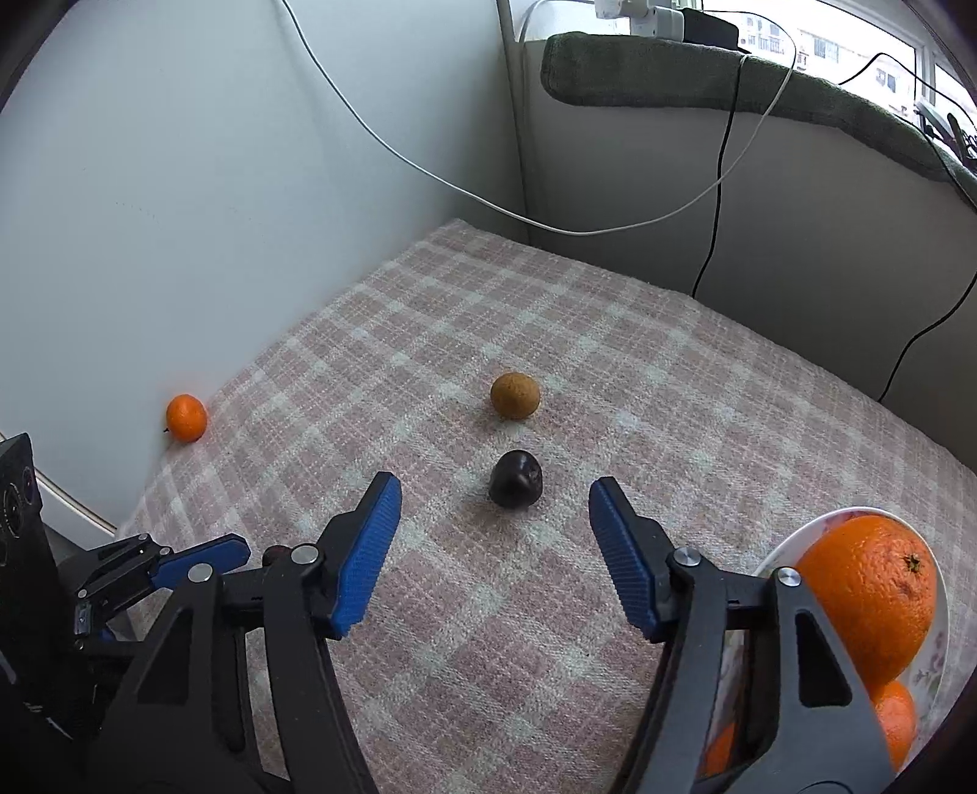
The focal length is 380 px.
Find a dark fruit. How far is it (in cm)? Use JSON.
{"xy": [517, 475], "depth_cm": 16.3}
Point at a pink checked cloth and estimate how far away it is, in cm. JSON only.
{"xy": [493, 668], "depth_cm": 12.3}
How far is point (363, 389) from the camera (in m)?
0.236
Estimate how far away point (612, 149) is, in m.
0.319
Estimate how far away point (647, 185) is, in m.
0.316
